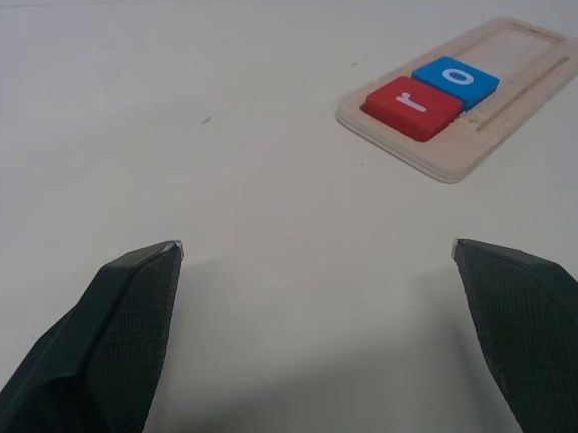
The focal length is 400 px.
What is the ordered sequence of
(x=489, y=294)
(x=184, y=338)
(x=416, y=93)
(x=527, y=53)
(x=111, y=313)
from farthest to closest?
(x=527, y=53) > (x=416, y=93) > (x=184, y=338) > (x=489, y=294) > (x=111, y=313)

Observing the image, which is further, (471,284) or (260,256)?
(260,256)

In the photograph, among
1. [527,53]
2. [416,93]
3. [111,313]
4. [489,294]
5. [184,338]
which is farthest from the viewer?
[527,53]

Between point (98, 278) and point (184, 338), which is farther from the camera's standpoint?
point (184, 338)

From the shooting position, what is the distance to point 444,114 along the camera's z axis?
16.7 cm

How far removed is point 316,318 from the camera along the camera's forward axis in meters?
0.115

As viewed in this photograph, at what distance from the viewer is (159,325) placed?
8.3 centimetres

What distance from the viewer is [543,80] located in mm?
211

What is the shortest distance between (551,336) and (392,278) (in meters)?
0.059

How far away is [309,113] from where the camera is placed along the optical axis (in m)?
0.185

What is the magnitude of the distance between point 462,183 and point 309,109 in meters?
0.075

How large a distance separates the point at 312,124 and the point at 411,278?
86 mm

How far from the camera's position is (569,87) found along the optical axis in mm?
217

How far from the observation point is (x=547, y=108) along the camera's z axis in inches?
7.96

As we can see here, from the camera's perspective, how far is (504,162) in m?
0.172

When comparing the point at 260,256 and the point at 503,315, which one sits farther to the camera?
the point at 260,256

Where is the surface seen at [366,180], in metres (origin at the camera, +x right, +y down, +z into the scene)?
(0.031, -0.014, 0.157)

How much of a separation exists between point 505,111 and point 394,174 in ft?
0.243

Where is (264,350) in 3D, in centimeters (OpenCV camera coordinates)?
(-0.7, 3.6, 10.8)

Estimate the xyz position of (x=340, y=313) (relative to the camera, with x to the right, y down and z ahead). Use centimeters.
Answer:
(1.5, 2.8, 11.7)

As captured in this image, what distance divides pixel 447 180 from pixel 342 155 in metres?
0.043

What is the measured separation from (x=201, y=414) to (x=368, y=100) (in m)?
0.136

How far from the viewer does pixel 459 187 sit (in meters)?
0.158
